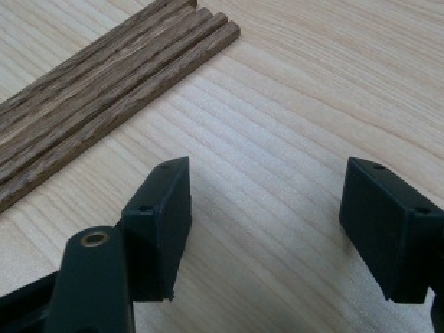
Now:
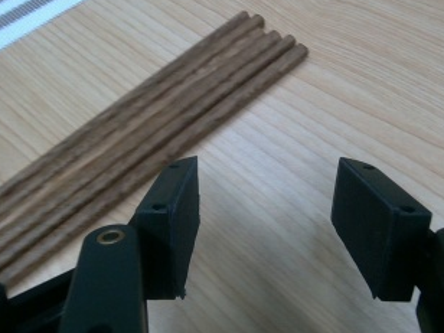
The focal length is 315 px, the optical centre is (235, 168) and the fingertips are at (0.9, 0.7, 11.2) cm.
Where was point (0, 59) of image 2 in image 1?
out of view
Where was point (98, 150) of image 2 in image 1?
[5, 137]
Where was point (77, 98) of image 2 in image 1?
out of view
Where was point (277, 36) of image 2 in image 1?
[208, 14]
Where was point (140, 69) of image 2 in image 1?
[62, 51]
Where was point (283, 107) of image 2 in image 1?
[210, 87]
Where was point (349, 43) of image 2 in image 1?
[284, 21]
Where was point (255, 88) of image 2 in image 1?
[181, 68]
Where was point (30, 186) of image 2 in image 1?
out of view
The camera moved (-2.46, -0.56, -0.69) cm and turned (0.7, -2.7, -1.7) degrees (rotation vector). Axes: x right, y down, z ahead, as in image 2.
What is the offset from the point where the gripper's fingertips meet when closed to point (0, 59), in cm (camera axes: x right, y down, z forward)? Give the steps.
In image 1: out of view, so can't triangulate
Depth by eye ≈ 16.3 cm
Right of the camera ≈ -12.3 cm
Down from the camera ≈ -5.7 cm
Offset = (right, down, depth) − fingertips = (-12.3, -5.7, 16.3) − (0.9, 0.7, 11.2) = (-13.2, -6.4, 5.1) cm
If I closed now, would that point be between the fingertips? no
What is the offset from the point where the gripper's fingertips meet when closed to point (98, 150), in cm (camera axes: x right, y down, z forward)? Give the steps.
In image 1: (5, 137)
Lens distortion: small
Corrected for the turn = (5, 137) rotated by (-0.7, 2.7, 1.7) degrees = (28, 135)
Shift in x = 28 − 98 = -70 px
Pixels from centre = 28 − 235 = -207 px
Depth = (focal length × move right − pixels from centre × move ahead) / shift = (315 × (-2.46) − (-207) × (-0.69)) / (-70) = (-774.9 − 142.83) / (-70) = -917.73 / (-70) = 13.1 cm
Right of the camera = (x − centre x) × depth / focal length = (98 − 235) × 13.1 / 315 = -5.7 cm
Down from the camera = (y − centre y) × depth / focal length = (150 − 168) × 13.1 / 315 = -0.7 cm
Offset = (right, down, depth) − fingertips = (-5.7, -0.7, 13.1) − (0.9, 0.7, 11.2) = (-6.6, -1.4, 1.9) cm
If I closed now, would that point be between the fingertips? no
